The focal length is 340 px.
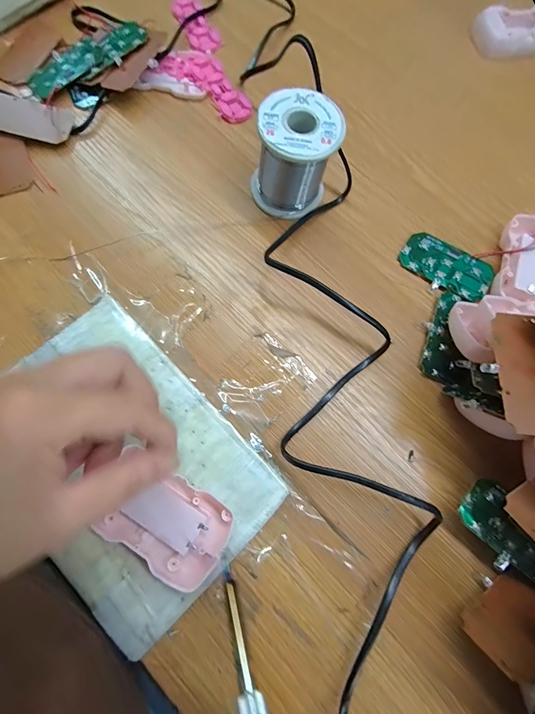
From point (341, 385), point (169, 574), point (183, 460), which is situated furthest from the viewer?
point (341, 385)

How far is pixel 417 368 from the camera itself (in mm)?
270

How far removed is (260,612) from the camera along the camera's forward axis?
21.2 cm

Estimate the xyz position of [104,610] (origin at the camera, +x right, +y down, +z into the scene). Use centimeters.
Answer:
(-10.1, 15.6, 19.5)

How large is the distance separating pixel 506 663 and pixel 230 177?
38.4 cm

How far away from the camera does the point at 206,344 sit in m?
0.257

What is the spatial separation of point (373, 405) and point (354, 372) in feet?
0.092

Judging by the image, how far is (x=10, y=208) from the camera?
272mm

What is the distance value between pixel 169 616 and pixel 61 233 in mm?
294

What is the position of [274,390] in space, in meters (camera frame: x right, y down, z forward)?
(0.004, 0.026, 0.252)

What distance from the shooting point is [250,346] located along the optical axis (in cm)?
26.0

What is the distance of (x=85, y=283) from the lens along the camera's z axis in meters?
0.259

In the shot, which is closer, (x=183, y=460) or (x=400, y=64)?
(x=183, y=460)

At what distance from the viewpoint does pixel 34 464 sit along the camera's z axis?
0.360ft

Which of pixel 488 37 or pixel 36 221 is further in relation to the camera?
pixel 488 37

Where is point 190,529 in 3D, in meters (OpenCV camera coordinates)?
(-0.049, 0.108, 0.202)

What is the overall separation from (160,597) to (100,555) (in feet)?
0.151

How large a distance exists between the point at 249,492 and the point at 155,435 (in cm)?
10.2

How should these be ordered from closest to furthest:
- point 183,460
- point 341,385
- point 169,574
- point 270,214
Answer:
point 169,574, point 183,460, point 341,385, point 270,214

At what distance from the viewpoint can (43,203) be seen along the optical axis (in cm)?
27.9

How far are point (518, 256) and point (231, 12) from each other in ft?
1.232

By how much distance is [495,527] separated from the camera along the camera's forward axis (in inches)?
8.91

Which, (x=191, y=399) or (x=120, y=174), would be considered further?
(x=120, y=174)
